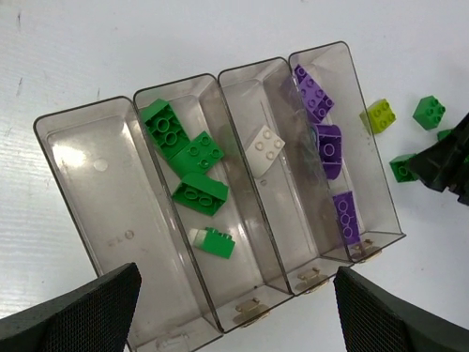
Depth estimate for the dark green lego at (200, 192), please.
Options: 64.5cm | 36.4cm | 20.5cm
36.4cm
Depth estimate for the white lego at (263, 152), please.
Options: 39.4cm | 19.1cm | 81.1cm
39.4cm
Depth estimate for the green brick at (430, 112), please.
Options: 23.5cm | 48.5cm | 11.3cm
48.5cm
width of the dark green lego at (200, 192)?
Options: 1.8cm | 7.3cm | 2.9cm | 4.6cm
4.6cm
